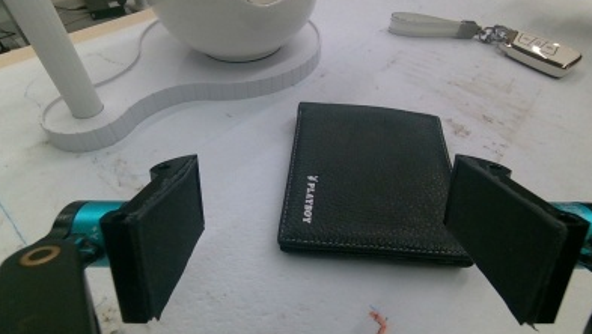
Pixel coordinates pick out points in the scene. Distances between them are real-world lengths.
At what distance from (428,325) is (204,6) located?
0.750 ft

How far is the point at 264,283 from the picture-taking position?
6.31 inches

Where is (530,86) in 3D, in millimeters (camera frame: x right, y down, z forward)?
(214, -73, 296)

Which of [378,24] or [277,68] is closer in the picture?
[277,68]

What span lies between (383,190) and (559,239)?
121 millimetres

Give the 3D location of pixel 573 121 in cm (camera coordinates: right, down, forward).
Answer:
(22.4, -3.7, 26.3)

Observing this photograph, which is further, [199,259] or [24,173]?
[24,173]

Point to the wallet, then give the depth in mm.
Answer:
[368, 185], 189 mm

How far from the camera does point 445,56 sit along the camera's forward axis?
1.083 feet

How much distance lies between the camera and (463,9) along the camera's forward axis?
1.396 ft

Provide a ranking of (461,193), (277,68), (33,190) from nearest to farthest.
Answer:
(461,193) < (33,190) < (277,68)

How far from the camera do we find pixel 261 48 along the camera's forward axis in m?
0.260

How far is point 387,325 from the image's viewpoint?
0.148m

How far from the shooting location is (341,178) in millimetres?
192

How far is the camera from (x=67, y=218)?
7.6 centimetres

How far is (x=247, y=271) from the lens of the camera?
16.4 cm

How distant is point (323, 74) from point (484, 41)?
0.636 feet

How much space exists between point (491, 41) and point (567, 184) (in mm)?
199
